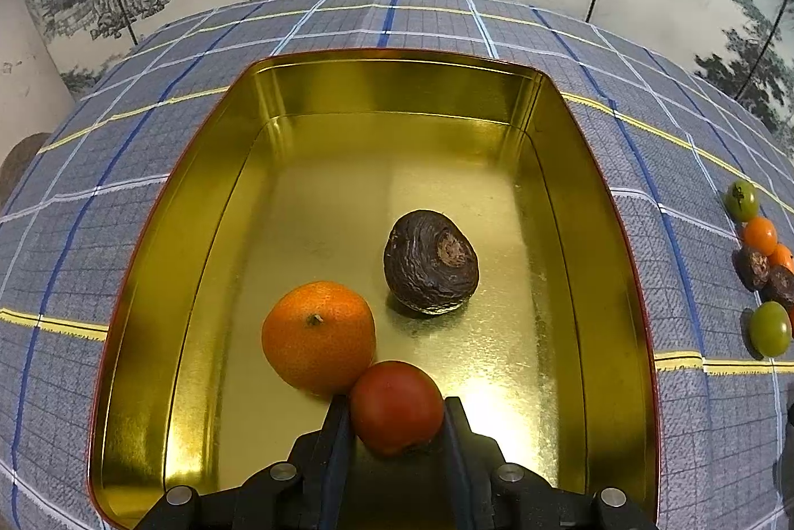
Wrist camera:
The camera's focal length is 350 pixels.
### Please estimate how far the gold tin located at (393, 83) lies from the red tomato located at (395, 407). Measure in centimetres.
Roughly 18.3 centimetres

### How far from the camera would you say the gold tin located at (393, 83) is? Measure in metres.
Roughly 0.177 metres

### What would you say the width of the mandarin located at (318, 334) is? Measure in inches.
Roughly 1.5 inches

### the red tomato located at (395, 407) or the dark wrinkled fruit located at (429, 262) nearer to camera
The red tomato

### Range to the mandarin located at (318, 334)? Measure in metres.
Roughly 0.108 metres

